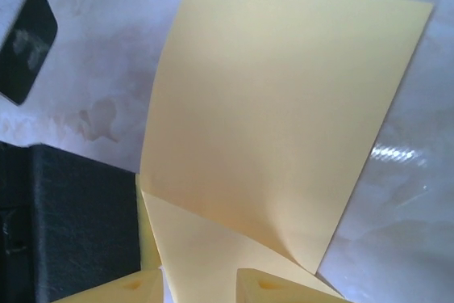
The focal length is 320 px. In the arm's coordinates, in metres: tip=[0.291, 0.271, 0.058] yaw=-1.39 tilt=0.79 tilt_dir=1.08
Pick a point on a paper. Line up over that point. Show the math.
Paper: pixel (276, 83)
Spot straight below the gripper: (271, 250)
Offset right in the picture ≈ 0.003 m
Offset up in the picture ≈ 0.068 m
Picture right, in the arm's axes = (cos(yaw), sin(yaw)) = (cos(-1.39), sin(-1.39)) = (0.180, -0.984)
Picture up, in the arm's axes = (-sin(yaw), cos(yaw)) = (0.984, 0.180)
Move = offset right × picture right + offset up × picture up = 0.003 × (0.180, -0.984) + 0.068 × (0.984, 0.180) = (0.067, 0.009) m
Goal = tip + move = (0.291, 0.271) + (0.067, 0.009) = (0.358, 0.280) m
Length of the move = √(0.067² + 0.009²) = 0.068 m
Lined up before moving (within 0.02 m)? 0.068 ≥ 0.02, so no
